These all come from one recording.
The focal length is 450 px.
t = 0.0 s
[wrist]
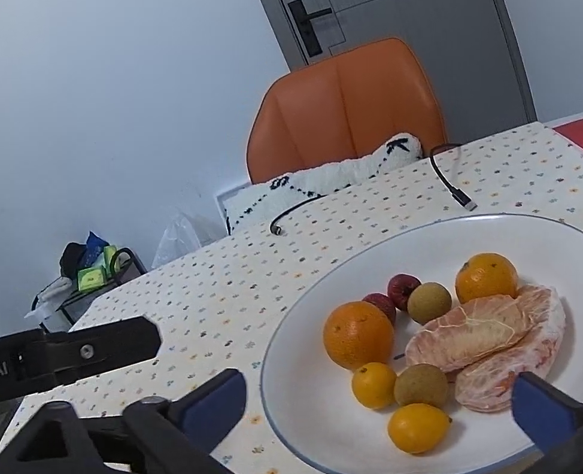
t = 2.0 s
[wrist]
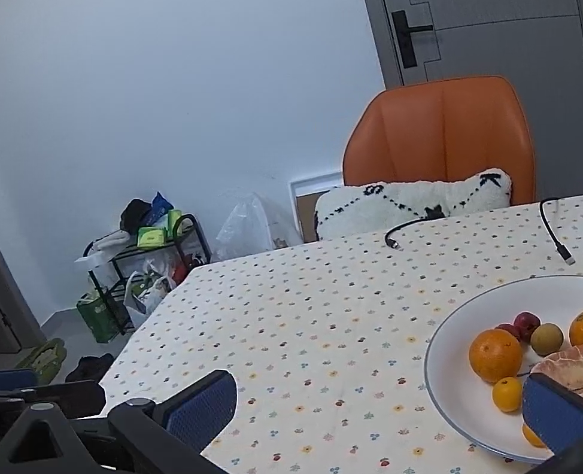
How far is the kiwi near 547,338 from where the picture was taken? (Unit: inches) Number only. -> 12.2
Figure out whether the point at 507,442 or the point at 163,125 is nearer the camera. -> point at 507,442
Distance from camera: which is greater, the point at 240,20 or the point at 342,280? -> point at 240,20
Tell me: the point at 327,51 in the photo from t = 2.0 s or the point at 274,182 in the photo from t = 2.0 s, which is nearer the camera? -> point at 327,51 in the photo from t = 2.0 s
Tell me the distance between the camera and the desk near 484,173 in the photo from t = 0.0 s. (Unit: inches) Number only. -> 17.6
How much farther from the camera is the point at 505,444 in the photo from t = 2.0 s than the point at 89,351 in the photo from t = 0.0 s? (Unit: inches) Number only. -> 3.4
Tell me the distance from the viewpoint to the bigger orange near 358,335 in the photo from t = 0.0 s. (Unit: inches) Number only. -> 9.7
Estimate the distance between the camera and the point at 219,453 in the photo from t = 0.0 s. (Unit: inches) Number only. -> 10.4
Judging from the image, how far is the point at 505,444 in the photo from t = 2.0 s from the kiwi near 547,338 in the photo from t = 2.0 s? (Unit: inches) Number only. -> 4.2
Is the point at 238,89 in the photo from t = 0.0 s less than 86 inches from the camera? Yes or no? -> Yes
